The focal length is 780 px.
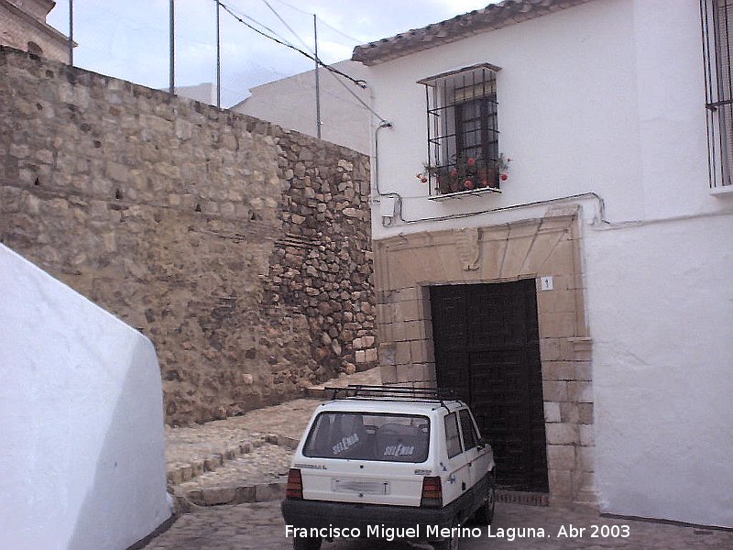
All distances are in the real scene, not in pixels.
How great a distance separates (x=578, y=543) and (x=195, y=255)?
689 cm

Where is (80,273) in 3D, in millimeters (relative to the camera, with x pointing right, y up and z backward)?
(-3579, 17, -9805)

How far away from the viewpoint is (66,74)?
9.84 metres

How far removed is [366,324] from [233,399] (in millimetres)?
3641

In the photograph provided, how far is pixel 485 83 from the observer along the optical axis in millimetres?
8625

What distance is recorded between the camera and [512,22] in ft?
27.1

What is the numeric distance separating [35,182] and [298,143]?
5.07 meters

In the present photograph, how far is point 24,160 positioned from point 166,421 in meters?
3.87

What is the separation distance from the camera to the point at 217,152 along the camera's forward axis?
1186 cm

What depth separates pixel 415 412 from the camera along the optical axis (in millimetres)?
5941

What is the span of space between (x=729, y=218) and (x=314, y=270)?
7.83m

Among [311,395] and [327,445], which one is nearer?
[327,445]

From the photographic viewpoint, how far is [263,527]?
7.07 meters

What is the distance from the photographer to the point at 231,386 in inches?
462

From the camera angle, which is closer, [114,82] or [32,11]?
[114,82]

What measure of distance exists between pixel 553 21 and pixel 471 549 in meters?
5.24

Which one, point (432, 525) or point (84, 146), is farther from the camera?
point (84, 146)

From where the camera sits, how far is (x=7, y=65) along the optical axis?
30.2 ft

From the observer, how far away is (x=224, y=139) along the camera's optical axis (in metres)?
12.0

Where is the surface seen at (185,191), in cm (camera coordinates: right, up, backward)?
(-261, 121, -1131)

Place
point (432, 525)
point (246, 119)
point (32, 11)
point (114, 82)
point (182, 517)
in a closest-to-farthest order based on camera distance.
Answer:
point (432, 525) → point (182, 517) → point (114, 82) → point (246, 119) → point (32, 11)

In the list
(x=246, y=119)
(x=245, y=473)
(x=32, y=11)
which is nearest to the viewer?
(x=245, y=473)

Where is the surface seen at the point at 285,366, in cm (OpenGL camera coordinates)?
(-132, -149, -1278)
